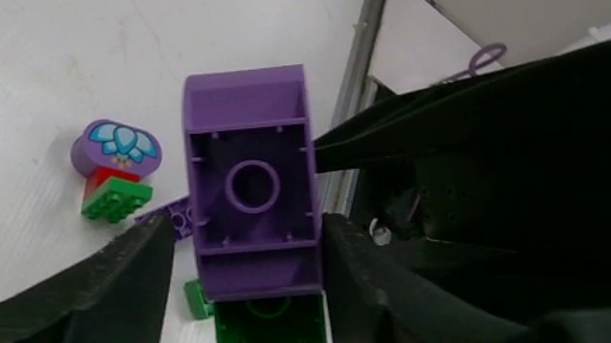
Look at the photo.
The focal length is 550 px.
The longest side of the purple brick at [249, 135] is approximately 58 mm.
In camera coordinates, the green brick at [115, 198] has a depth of 369 mm.
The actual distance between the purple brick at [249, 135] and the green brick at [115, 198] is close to 253 mm.
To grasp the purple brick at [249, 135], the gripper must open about 31 mm.
